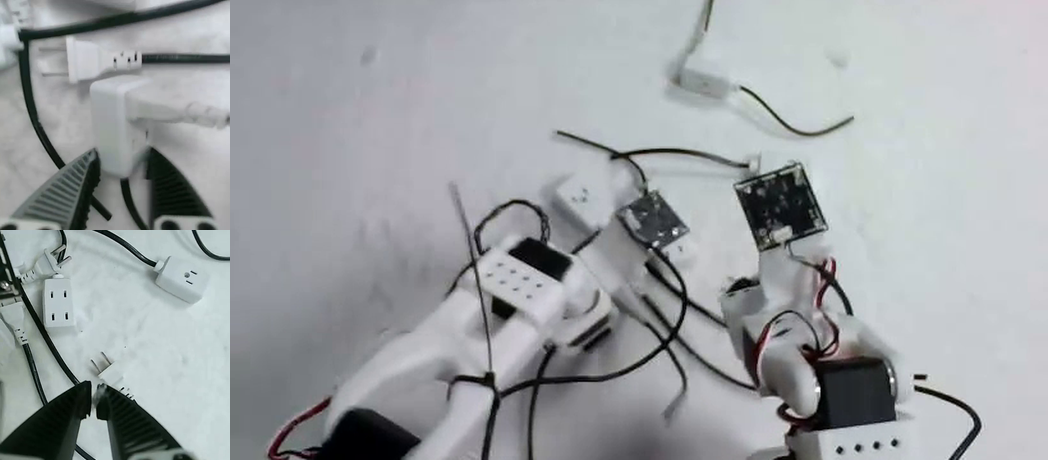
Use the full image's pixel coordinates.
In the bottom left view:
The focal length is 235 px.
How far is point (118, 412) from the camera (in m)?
0.108
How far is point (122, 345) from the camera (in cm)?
23.1
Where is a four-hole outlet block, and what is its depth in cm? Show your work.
Position in the image: (58, 302)
Edges: (42, 303), (72, 301)
Size in the image = √((72 − 42)² + (303 − 301)²) = 30 px
Actual size ≈ 2.7 cm
Distance = focal length × actual size / size in the image = 235 × 2.7 / 30 = 21.1 cm
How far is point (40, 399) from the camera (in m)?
0.215
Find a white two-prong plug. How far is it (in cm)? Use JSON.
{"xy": [111, 371], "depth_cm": 21.7}
